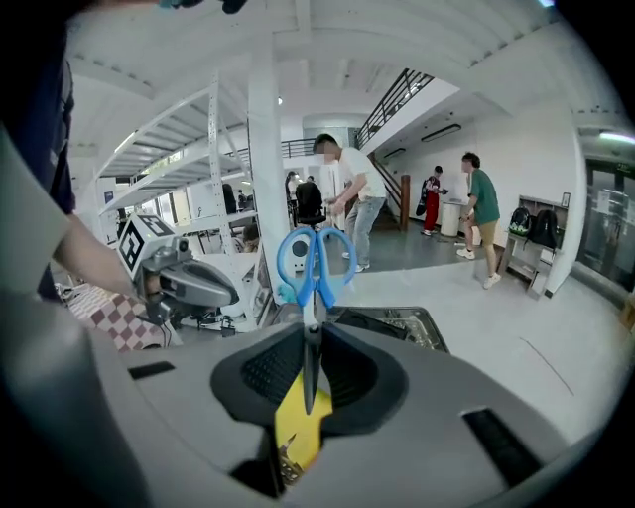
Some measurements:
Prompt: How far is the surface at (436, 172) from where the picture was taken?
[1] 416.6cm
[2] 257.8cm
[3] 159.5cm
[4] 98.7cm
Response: [2]

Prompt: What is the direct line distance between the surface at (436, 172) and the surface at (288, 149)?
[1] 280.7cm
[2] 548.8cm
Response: [2]

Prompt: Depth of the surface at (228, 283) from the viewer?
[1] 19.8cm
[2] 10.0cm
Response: [1]

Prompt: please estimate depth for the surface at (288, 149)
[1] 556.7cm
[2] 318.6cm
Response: [1]

